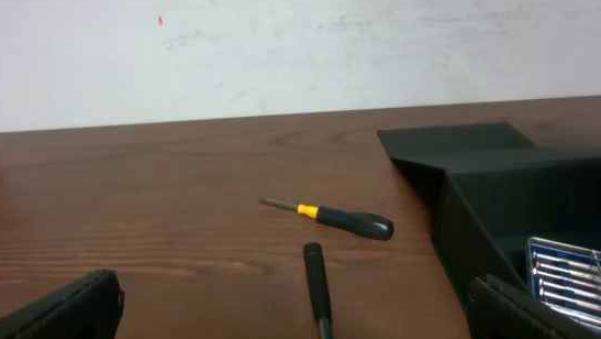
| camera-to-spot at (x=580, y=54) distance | 0.577 meters. |
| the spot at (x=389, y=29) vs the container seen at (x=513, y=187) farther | The spot at (x=389, y=29). |
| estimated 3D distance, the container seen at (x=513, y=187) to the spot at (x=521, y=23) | 0.372 meters. |
